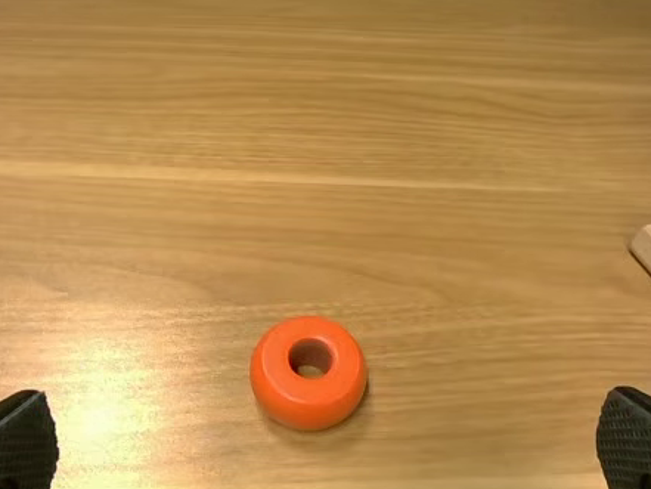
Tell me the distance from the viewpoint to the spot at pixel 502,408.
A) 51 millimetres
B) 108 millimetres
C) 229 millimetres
C
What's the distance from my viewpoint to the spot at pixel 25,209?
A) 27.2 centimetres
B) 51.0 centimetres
A
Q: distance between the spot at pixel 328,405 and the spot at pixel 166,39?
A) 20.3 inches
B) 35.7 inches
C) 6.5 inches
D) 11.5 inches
D
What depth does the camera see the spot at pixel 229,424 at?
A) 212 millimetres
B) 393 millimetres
A
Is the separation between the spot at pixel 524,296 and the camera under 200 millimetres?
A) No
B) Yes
A
